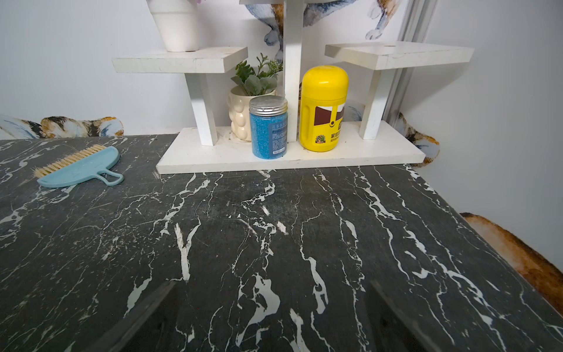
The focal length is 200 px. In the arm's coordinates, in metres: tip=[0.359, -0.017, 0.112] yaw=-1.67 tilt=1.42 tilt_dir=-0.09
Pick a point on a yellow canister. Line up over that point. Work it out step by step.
Yellow canister: pixel (323, 110)
Where the gripper would land: below the picture
Error right in the picture ≈ 0.074 m
Error up in the picture ≈ 0.262 m
Picture right, in the arm's axes = (cos(yaw), sin(yaw)) = (cos(-1.67), sin(-1.67)) = (-0.099, -0.995)
Picture up, in the arm's axes = (-sin(yaw), cos(yaw)) = (0.995, -0.099)
Move = error right × picture right + error up × picture up = 0.074 × (-0.099, -0.995) + 0.262 × (0.995, -0.099) = (0.253, -0.100) m
Target = tip + move = (0.359, -0.017) + (0.253, -0.100) = (0.612, -0.117) m
Length of the move = √(0.253² + (-0.100)²) = 0.272 m
Lined up to begin with (within 0.02 m)? 0.272 ≥ 0.02, so no
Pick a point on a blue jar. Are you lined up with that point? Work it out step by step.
Blue jar: pixel (269, 130)
Where the gripper would land: below the picture
Error right in the picture ≈ -0.011 m
Error up in the picture ≈ 0.247 m
Picture right, in the arm's axes = (cos(yaw), sin(yaw)) = (cos(-1.67), sin(-1.67)) = (-0.099, -0.995)
Picture up, in the arm's axes = (-sin(yaw), cos(yaw)) = (0.995, -0.099)
Move = error right × picture right + error up × picture up = -0.011 × (-0.099, -0.995) + 0.247 × (0.995, -0.099) = (0.247, -0.014) m
Target = tip + move = (0.359, -0.017) + (0.247, -0.014) = (0.606, -0.031) m
Length of the move = √(0.247² + (-0.014)²) = 0.247 m
Lined up (within 0.02 m)? 0.247 ≥ 0.02, so no
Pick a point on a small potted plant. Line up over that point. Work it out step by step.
Small potted plant: pixel (255, 79)
Where the gripper would land: below the picture
Error right in the picture ≈ -0.035 m
Error up in the picture ≈ 0.324 m
Picture right, in the arm's axes = (cos(yaw), sin(yaw)) = (cos(-1.67), sin(-1.67)) = (-0.099, -0.995)
Picture up, in the arm's axes = (-sin(yaw), cos(yaw)) = (0.995, -0.099)
Move = error right × picture right + error up × picture up = -0.035 × (-0.099, -0.995) + 0.324 × (0.995, -0.099) = (0.326, 0.003) m
Target = tip + move = (0.359, -0.017) + (0.326, 0.003) = (0.685, -0.014) m
Length of the move = √(0.326² + 0.003²) = 0.326 m
Lined up to begin with (within 0.02 m)? 0.326 ≥ 0.02, so no
